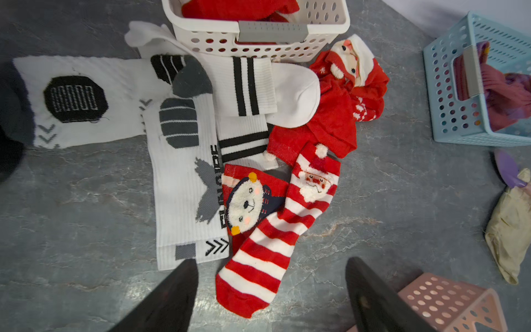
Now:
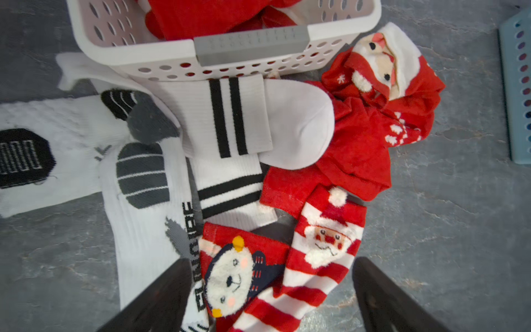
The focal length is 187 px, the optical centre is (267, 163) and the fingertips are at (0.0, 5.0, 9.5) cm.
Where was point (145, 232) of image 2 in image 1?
[179, 168]
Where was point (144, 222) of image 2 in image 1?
[179, 159]
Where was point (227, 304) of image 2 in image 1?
[244, 222]
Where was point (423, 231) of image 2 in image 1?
[379, 184]
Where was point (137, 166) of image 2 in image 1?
[176, 115]
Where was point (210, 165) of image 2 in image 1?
[229, 122]
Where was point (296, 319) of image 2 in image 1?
[295, 233]
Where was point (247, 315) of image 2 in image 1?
[259, 230]
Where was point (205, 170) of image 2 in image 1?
[225, 125]
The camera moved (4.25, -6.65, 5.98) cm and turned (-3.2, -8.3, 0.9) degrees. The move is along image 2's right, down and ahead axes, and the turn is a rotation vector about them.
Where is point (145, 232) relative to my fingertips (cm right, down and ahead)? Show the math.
Same point in image 1: (179, 168)
Lens distortion: small
Corrected for the turn = (179, 168) rotated by (3.2, 8.3, -0.9) degrees = (210, 159)
Parallax in y = 159 − 232 = -73 px
Pixels from centre = 159 − 163 = -4 px
Depth = (focal length × move down − pixels from centre × move ahead) / parallax = (187 × (-6.65) − (-4) × 5.98) / (-73) = (-1243.55 − (-23.92)) / (-73) = -1219.63 / (-73) = 16.7 cm
Right of the camera ≈ -10.9 cm
Down from the camera ≈ 5.8 cm
From the fingertips = (right, down, depth) − fingertips = (-10.9, 5.8, 16.7) − (0.0, 5.0, 9.5) = (-10.9, 0.8, 7.2) cm
Between the fingers? no
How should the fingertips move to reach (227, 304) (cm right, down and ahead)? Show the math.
Same point in image 1: (244, 222)
Lens distortion: small
Corrected for the turn = (244, 222) rotated by (3.2, 8.3, -0.9) degrees = (272, 210)
Parallax in y = 210 − 304 = -94 px
Pixels from centre = 210 − 163 = 47 px
Depth = (focal length × move down − pixels from centre × move ahead) / parallax = (187 × (-6.65) − 47 × 5.98) / (-94) = (-1243.55 − 281.06) / (-94) = -1524.61 / (-94) = 16.2 cm
Right of the camera ≈ -3.5 cm
Down from the camera ≈ 11.4 cm
From the fingertips = (right, down, depth) − fingertips = (-3.5, 11.4, 16.2) − (0.0, 5.0, 9.5) = (-3.5, 6.4, 6.7) cm
Between the fingers? no
